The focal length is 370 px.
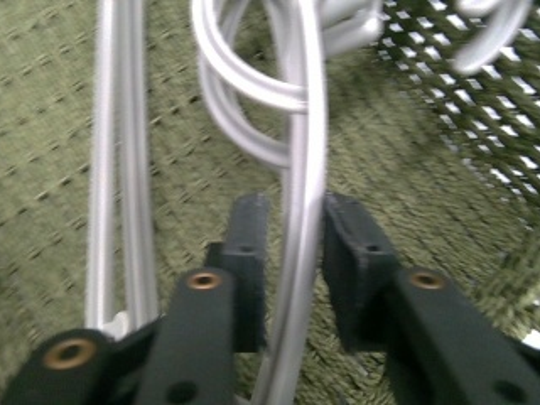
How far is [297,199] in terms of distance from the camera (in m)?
0.103

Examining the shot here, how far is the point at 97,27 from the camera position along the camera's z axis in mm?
224

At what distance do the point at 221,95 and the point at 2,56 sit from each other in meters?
0.158

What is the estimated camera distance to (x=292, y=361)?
9.7cm

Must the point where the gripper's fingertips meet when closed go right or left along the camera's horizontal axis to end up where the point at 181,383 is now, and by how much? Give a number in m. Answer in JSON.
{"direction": "left", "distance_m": 0.018}

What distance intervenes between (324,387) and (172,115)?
17.1 centimetres

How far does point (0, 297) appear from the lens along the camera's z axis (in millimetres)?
177

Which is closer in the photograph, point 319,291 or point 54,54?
point 319,291

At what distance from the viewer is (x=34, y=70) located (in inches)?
8.46

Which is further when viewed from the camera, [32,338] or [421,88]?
[421,88]

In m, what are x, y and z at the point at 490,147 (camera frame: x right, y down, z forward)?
(0.125, -0.031, 0.212)

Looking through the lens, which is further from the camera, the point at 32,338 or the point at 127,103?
the point at 127,103

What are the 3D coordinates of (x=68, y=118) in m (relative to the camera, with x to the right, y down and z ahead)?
(-0.118, -0.049, 0.209)

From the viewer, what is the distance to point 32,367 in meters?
0.054

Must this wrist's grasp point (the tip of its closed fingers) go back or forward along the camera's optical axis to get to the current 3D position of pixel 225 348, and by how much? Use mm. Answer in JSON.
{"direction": "back", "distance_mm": 58}

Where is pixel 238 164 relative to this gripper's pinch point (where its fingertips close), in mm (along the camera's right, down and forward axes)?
(-24, -29, 98)

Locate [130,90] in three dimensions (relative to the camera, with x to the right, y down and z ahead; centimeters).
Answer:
(-8.0, -6.5, 20.7)

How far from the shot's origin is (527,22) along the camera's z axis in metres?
0.156

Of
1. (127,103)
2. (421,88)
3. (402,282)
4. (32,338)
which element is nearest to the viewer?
(402,282)

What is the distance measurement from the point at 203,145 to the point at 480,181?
166 millimetres

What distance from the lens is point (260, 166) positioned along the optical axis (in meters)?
0.213

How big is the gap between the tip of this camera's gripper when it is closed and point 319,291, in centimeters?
9.5

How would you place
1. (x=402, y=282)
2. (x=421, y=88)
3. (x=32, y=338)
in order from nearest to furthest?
(x=402, y=282) < (x=32, y=338) < (x=421, y=88)

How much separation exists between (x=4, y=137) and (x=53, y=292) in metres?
0.095

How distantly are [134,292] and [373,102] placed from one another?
0.179 meters

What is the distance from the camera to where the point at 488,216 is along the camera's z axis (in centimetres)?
21.8

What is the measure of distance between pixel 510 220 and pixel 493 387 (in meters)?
0.203
